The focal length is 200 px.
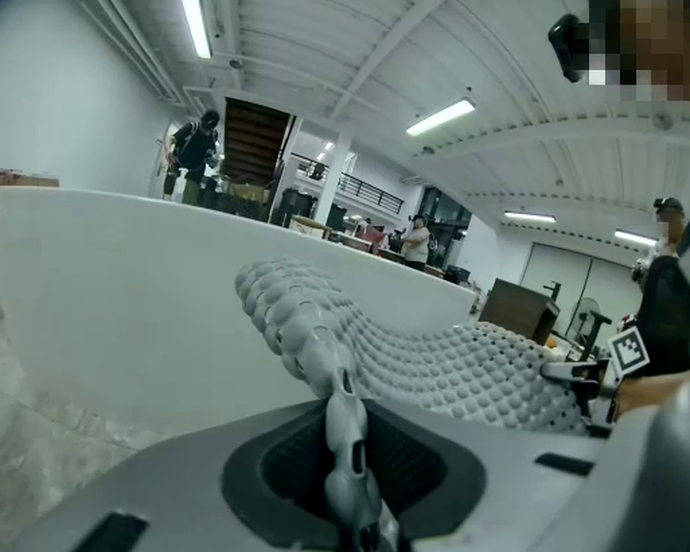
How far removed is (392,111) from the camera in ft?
8.913

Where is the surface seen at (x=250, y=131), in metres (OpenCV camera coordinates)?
(-1.888, -2.992, 3.498)

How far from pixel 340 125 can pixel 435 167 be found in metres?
2.111

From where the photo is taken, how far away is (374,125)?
327.2cm

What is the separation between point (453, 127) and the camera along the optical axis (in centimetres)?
253.1

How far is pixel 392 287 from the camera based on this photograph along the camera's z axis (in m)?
0.444

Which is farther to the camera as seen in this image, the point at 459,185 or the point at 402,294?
the point at 459,185

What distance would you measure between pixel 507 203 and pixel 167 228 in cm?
546.6

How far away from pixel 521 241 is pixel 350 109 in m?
5.092

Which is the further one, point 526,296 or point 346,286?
point 526,296

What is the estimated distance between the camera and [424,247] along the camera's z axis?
364.6 centimetres

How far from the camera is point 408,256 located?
379.9 centimetres

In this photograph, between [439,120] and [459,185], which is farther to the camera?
[459,185]

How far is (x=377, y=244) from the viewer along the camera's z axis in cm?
426.1

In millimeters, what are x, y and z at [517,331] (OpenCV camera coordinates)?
(1316, 398, 1238)

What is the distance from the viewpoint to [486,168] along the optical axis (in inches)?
123.98

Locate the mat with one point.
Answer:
(449,364)

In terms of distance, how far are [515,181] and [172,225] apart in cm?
470.6
